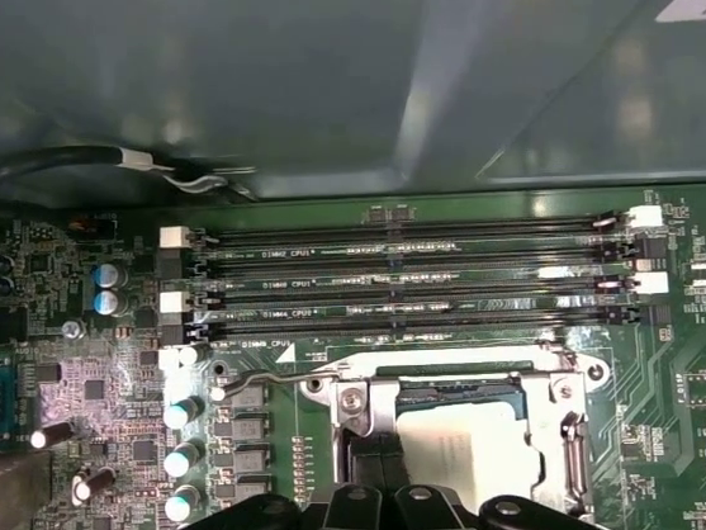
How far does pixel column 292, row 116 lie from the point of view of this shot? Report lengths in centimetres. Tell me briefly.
Depth: 11.0 cm.
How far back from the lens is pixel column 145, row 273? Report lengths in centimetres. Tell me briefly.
That's 17.2 cm.
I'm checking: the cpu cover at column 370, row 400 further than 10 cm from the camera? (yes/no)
Yes
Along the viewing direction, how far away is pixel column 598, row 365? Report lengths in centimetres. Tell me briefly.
Roughly 16.9 cm from the viewpoint.
